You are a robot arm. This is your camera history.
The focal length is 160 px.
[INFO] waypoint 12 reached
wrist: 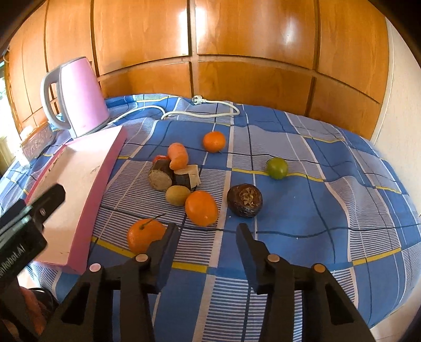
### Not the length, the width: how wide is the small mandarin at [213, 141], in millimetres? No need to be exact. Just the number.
39

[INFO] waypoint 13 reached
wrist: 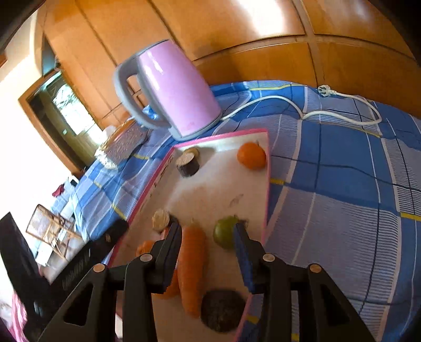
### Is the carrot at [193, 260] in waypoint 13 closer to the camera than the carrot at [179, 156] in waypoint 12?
yes

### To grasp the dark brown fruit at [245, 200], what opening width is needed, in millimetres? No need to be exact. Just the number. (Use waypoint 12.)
41

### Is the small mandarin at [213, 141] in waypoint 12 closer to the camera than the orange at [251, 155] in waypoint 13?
no

